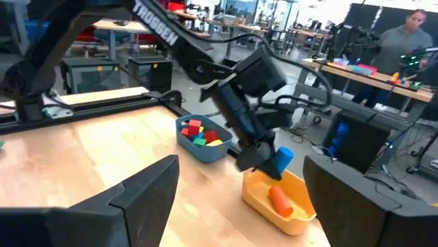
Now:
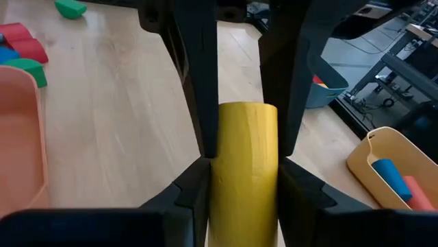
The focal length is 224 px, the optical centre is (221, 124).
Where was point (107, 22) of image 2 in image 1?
[25, 146]
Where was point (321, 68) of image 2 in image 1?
[214, 128]
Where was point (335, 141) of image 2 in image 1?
[234, 182]
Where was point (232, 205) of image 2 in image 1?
out of view
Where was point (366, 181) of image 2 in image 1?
[255, 206]
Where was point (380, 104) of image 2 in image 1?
[311, 123]
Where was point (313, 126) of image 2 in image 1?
[214, 176]
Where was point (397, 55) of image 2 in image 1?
[306, 83]
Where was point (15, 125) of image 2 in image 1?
out of view
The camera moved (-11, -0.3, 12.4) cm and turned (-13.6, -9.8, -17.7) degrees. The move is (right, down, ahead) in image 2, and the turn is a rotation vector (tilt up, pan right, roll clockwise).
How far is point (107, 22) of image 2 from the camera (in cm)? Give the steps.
Match in image 1: (25, 146)
Lens distortion: small
Without the rotation = (25, 146) rotated by (13.6, 9.8, 17.7) degrees = (89, 44)
Parallax in y = 44 - 22 = 22 px
Pixels from centre = 44 - 124 = -80 px
Depth = (focal length · move down - pixels from centre · move ahead) / parallax = (224 · (-0.3) - (-80) · 12.4) / 22 = (-67.2 - (-992)) / 22 = 924.8 / 22 = 42.0 cm
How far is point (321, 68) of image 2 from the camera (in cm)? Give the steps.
Match in image 1: (214, 128)
Lens distortion: small
Without the rotation = (214, 128) rotated by (13.6, 9.8, 17.7) degrees = (260, 78)
Parallax in x = 260 - 321 = -61 px
Pixels from centre = 260 - 221 = 39 px
Depth = (focal length · move right - pixels from centre · move ahead) / parallax = (224 · (-11) - 39 · 12.4) / (-61) = (-2464 - 483.6) / (-61) = -2947.6 / (-61) = 48.3 cm
